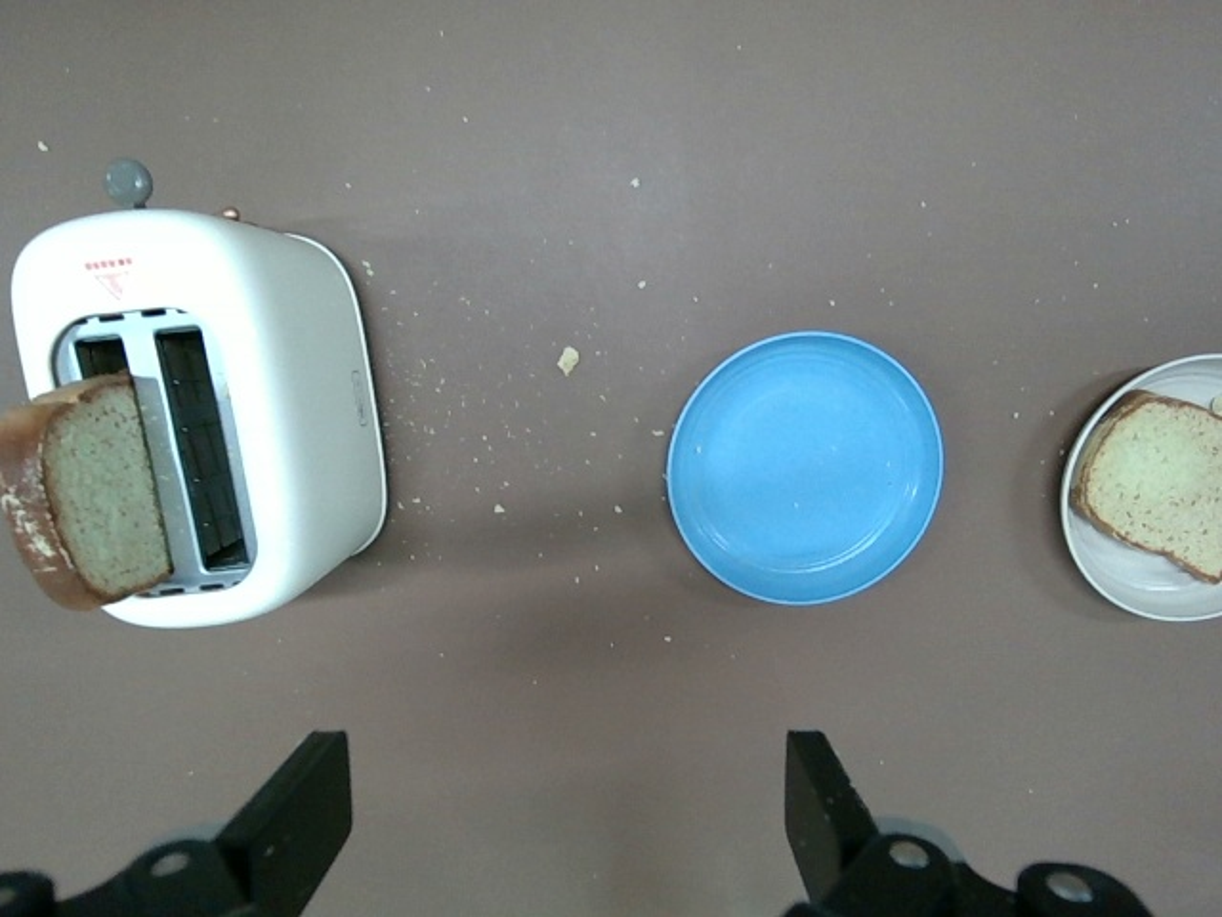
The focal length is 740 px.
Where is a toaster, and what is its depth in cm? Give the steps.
Location: (231, 319)
Endpoints: (165, 211), (246, 618)
Size in the image = √((246 − 165)² + (618 − 211)²) = 415 px
True size ≈ 21.4 cm
Depth = focal length × true size ÷ size in the image = 740 × 21.4 ÷ 415 = 38.2 cm
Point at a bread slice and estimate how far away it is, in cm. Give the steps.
Location: (79, 495)
Endpoints: (55, 389), (102, 604)
Size in the image = √((102 − 55)² + (604 − 389)²) = 220 px
True size ≈ 10.2 cm
Depth = focal length × true size ÷ size in the image = 740 × 10.2 ÷ 220 = 34.3 cm
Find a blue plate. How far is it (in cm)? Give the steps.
Location: (804, 469)
Endpoints: (669, 469), (942, 469)
Size in the image = 942 − 669 = 273 px
True size ≈ 19.7 cm
Depth = focal length × true size ÷ size in the image = 740 × 19.7 ÷ 273 = 53.4 cm
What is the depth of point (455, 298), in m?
0.530
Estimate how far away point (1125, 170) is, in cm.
51.9
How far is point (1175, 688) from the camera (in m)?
0.587
